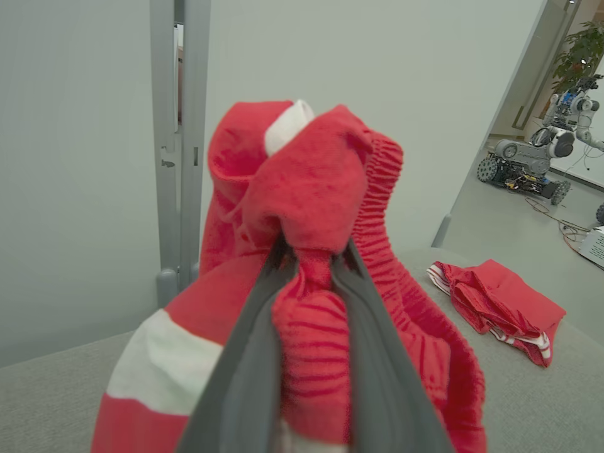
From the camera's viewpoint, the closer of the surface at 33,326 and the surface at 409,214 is the surface at 33,326.
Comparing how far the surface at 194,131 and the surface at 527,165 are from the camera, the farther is the surface at 527,165.
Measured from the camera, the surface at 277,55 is 54.4 cm away.
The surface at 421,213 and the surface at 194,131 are 85.5 cm apart.
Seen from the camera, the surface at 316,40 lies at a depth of 56.6 cm.
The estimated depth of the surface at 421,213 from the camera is 111.0 cm.
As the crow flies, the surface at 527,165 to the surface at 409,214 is 230.4 cm.
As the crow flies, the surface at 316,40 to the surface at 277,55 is 8.5 cm.
